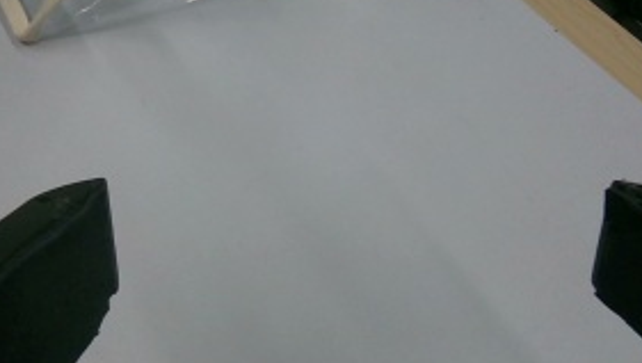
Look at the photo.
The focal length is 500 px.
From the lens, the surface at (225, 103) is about 28.0 centimeters away.
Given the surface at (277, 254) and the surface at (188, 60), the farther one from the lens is the surface at (188, 60).
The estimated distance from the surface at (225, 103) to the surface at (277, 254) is 9.5 centimeters.
